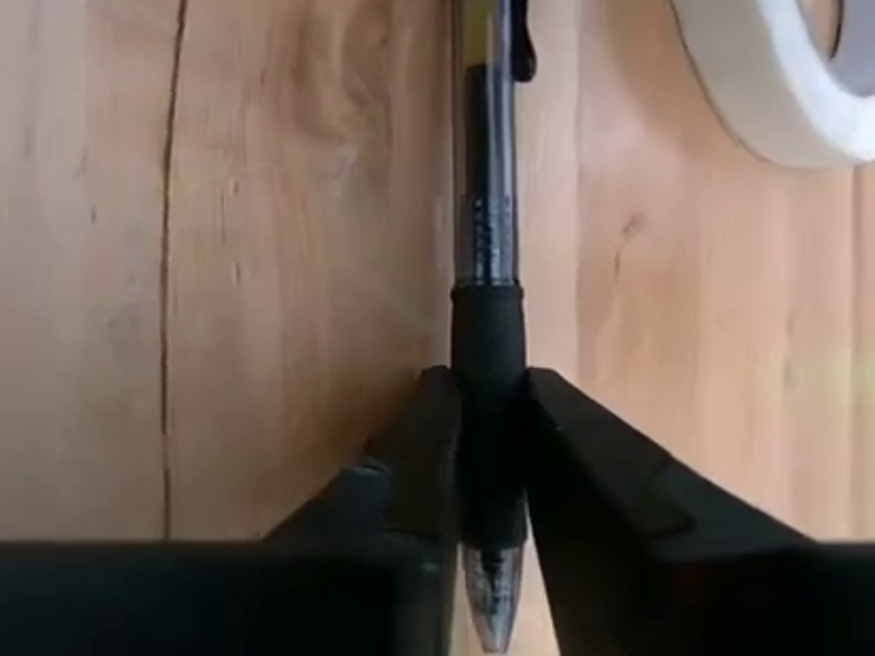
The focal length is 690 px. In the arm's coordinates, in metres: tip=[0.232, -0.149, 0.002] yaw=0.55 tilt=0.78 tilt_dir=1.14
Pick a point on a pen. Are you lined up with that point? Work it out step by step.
Pen: pixel (483, 208)
Spot straight below the gripper: (459, 393)
Gap right in the picture ≈ -0.008 m (measured parallel to the ground, though from here the point appears right of the landing spot)
Gap up in the picture ≈ 0.029 m
Picture right, in the arm's axes = (cos(yaw), sin(yaw)) = (cos(0.55), sin(0.55)) = (0.853, 0.523)
Picture up, in the arm's axes = (-sin(yaw), cos(yaw)) = (-0.523, 0.853)
Move = gap right · picture right + gap up · picture up = -0.008 · (0.853, 0.523) + 0.029 · (-0.523, 0.853) = (-0.022, 0.021) m
Target = tip + move = (0.232, -0.149) + (-0.022, 0.021) = (0.210, -0.128) m
Distance to move = √((-0.022)² + 0.021²) = 0.030 m
Lined up (within 0.02 m)? 0.030 ≥ 0.02, so no
